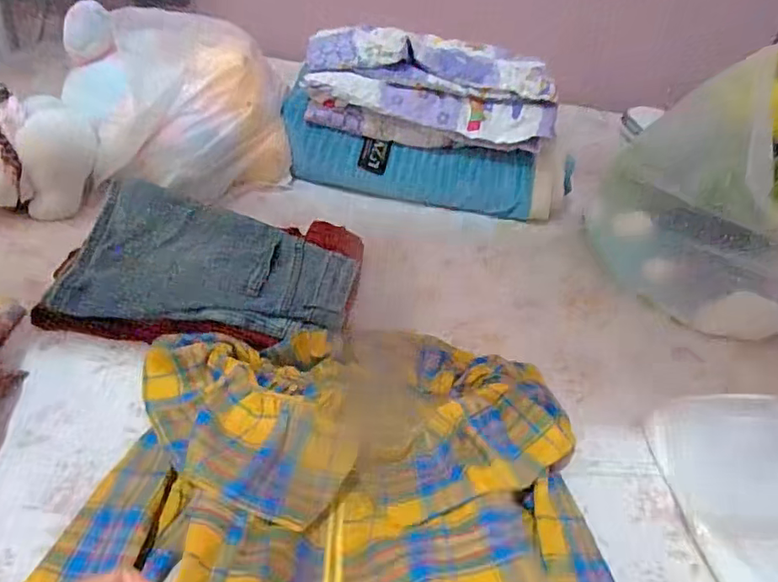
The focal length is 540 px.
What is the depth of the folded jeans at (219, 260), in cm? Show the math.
Edges: (77, 250), (358, 282)
Real size ≈ 36.9 cm
Size in pixels = sqrt((358 - 77)^2 + (282 - 250)^2) = 283 px
Depth = focal length * real size / size in pixels = 540 * 36.9 / 283 = 70.4 cm
